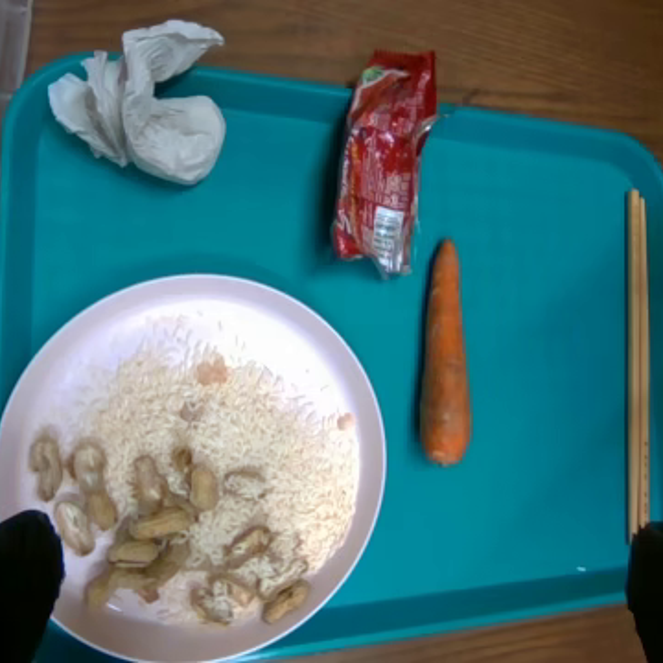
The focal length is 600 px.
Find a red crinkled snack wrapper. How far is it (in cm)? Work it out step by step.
Pixel: (395, 100)
Opposite edges: (366, 255), (402, 54)
Apparent size = sqrt((402 - 366)^2 + (255 - 54)^2) = 204 px
True size ≈ 11.6 cm
Depth = focal length * true size / apparent size = 600 * 11.6 / 204 = 34.1 cm
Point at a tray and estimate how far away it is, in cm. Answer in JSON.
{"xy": [498, 546], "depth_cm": 36.1}
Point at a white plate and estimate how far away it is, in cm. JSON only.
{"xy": [240, 315], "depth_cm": 31.0}
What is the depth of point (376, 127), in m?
0.337
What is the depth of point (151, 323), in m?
0.298
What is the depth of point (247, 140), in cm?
33.2
